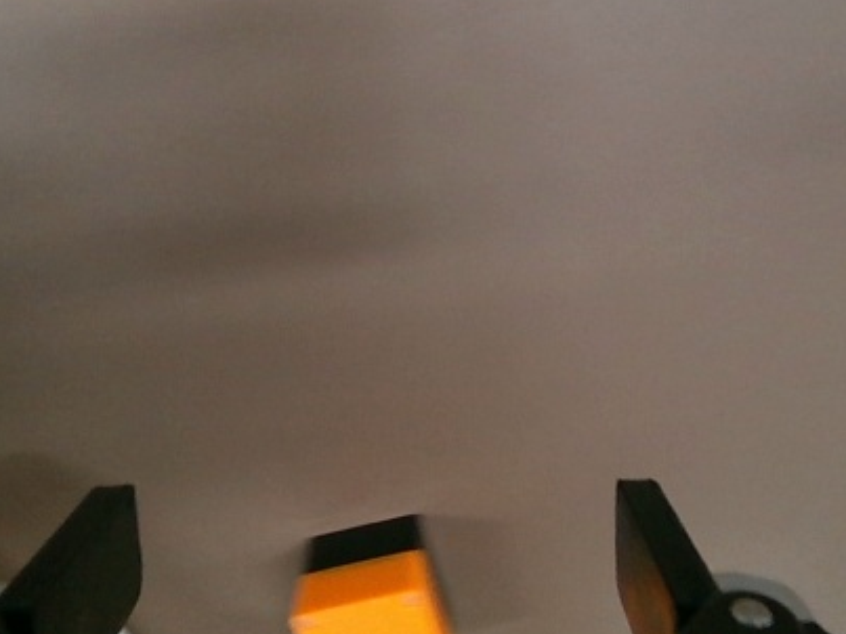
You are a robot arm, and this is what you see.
- Give the lateral move that would center the gripper on the orange box at 368,632. [cm]
= left 2.2
- Would the jaws have to travel up or down in the wrist-cam image to be aimed directly at the orange box at 368,632?
= down
- What advance is still needed to bring the fingertips level with the orange box at 368,632? [cm]
= 26.4
